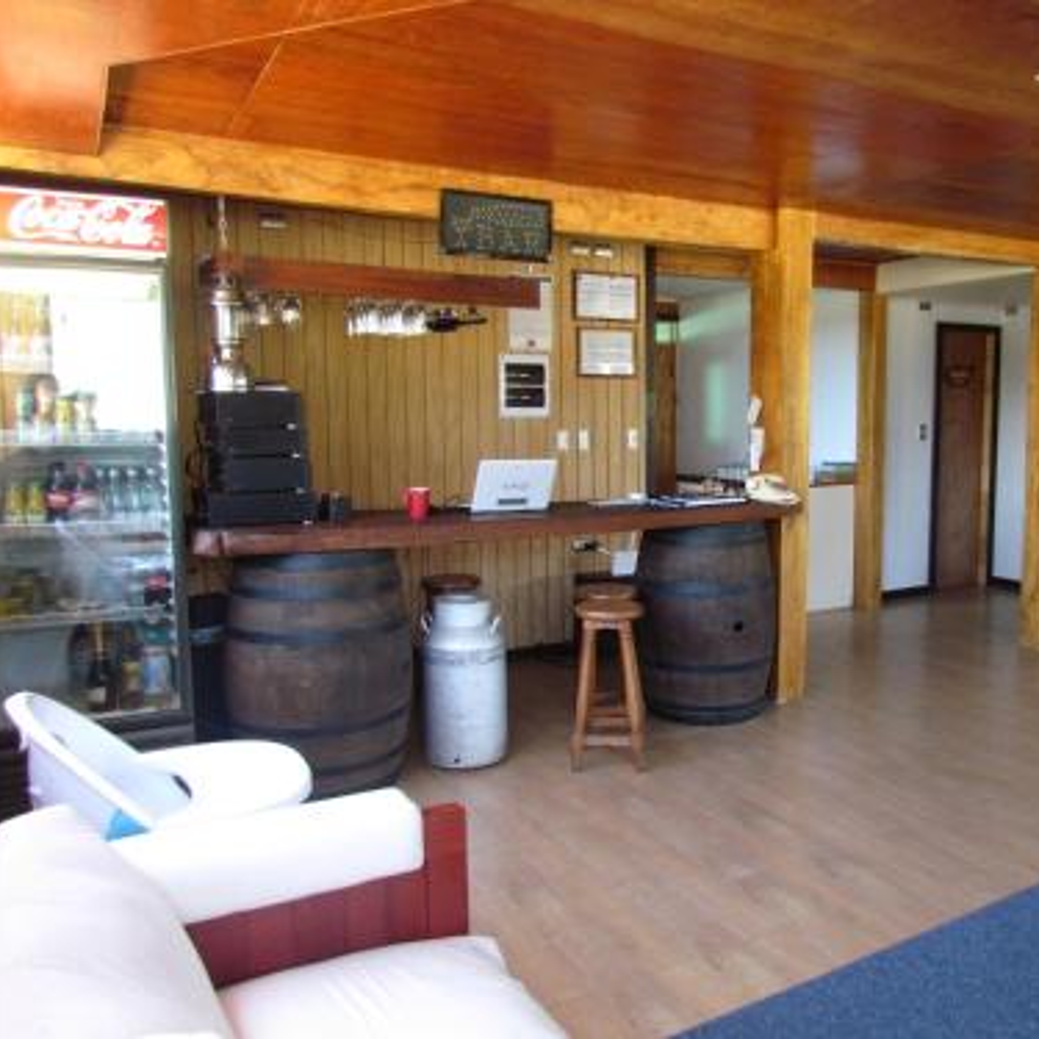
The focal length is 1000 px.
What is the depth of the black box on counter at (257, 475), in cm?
343.9
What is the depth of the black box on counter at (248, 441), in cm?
342.3
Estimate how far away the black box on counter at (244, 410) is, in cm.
342.4
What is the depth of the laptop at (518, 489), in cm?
406.2
